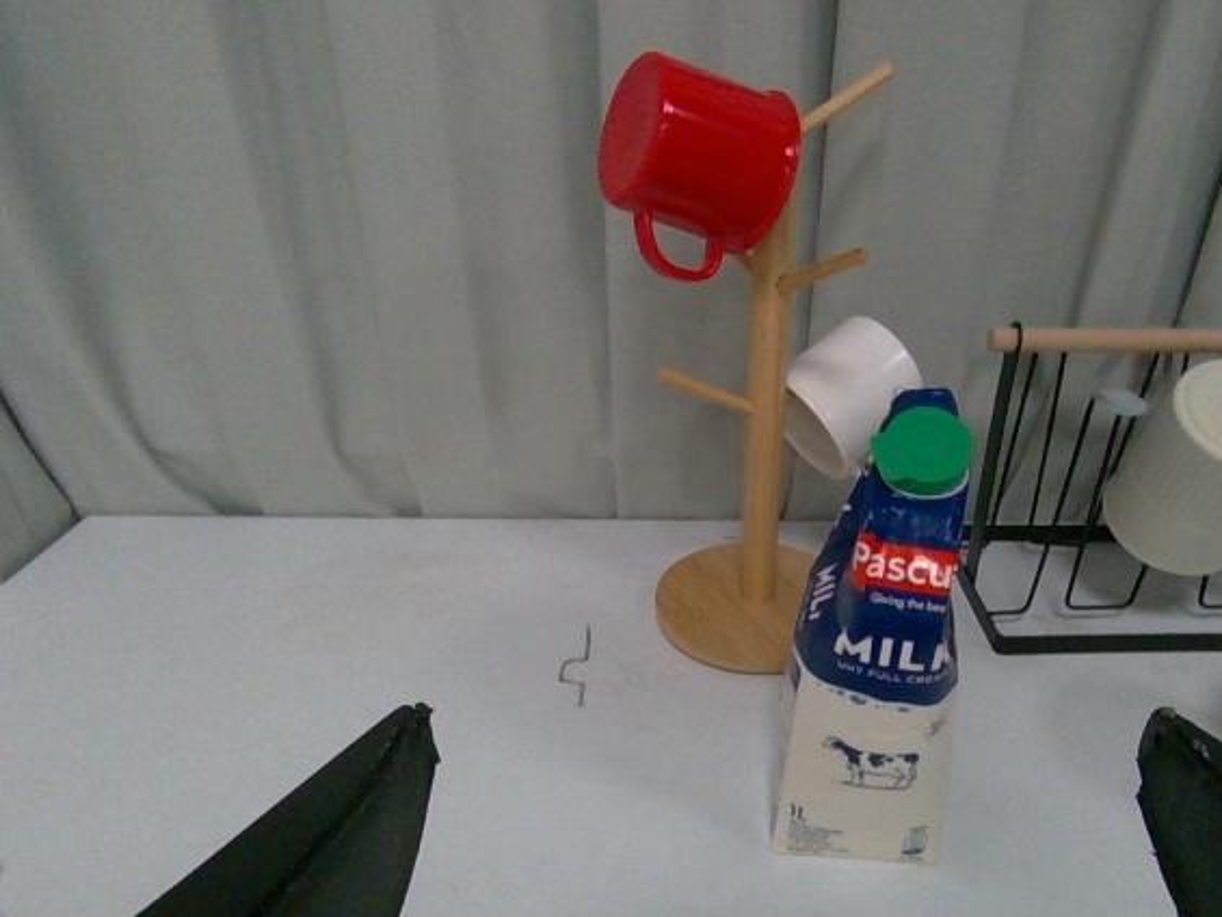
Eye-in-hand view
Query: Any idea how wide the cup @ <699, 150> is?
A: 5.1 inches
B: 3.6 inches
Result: B
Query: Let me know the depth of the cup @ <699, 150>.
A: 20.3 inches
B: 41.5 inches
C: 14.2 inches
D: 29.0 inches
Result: C
